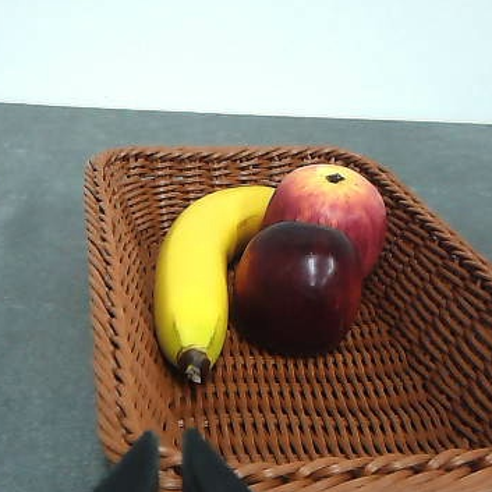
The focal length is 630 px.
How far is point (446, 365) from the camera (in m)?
0.301
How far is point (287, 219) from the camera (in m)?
0.346
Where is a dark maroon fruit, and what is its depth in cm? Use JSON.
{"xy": [296, 286], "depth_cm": 29.5}
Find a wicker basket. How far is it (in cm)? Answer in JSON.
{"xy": [411, 381], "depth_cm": 31.2}
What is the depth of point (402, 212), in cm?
36.9
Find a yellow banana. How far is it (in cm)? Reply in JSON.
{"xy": [200, 276], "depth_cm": 31.4}
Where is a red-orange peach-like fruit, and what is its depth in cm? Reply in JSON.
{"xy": [328, 202], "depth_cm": 33.8}
